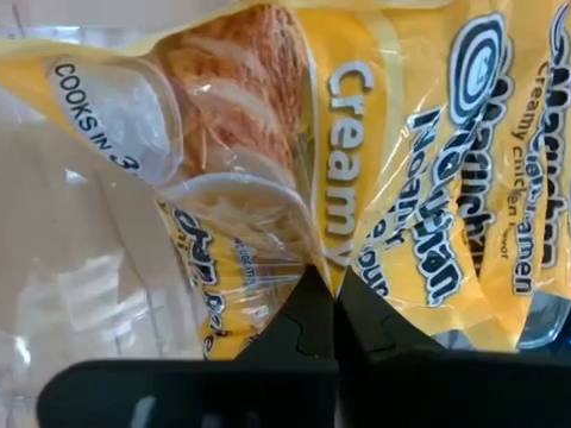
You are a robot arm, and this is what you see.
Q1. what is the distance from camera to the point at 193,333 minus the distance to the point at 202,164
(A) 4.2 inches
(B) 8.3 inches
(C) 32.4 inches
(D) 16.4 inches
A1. A

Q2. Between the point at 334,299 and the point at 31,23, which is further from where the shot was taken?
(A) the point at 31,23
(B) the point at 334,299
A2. A

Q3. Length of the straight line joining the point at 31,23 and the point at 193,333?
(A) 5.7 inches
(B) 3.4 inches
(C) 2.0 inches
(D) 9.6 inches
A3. A

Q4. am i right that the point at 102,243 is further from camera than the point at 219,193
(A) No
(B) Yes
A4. B

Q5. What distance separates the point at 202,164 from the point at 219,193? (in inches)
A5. 0.3 inches.

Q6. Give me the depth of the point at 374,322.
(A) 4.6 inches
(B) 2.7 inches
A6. B

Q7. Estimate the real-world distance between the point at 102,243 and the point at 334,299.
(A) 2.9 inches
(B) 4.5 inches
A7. B

